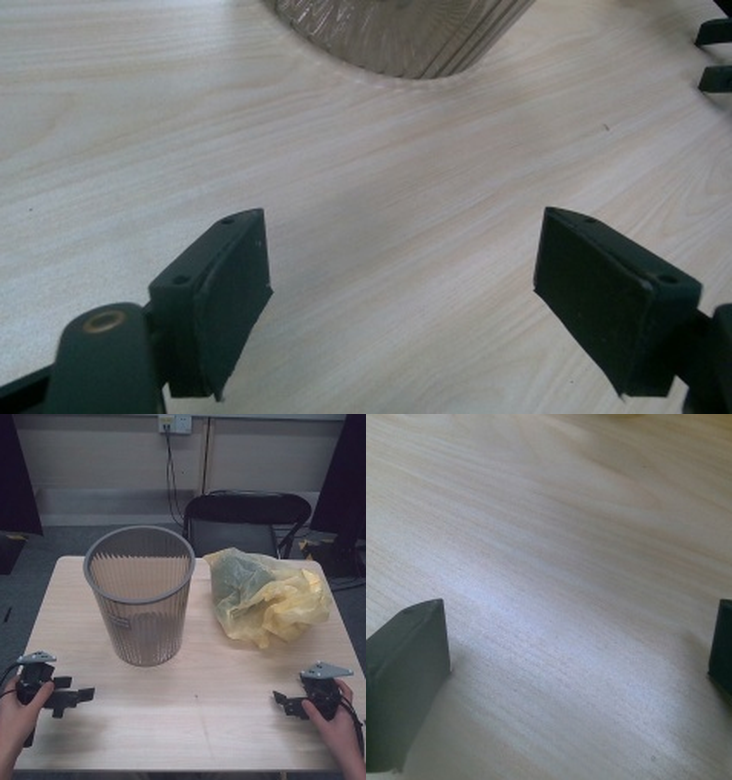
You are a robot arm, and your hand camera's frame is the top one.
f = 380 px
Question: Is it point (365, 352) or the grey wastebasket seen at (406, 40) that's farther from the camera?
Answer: grey wastebasket seen at (406, 40)

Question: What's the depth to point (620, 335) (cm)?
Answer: 7.1

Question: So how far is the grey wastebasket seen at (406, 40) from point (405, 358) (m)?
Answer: 0.144

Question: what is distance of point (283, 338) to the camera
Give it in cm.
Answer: 13.5

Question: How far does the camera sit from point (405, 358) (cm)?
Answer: 14.8

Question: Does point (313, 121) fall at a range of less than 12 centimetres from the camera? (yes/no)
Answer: no

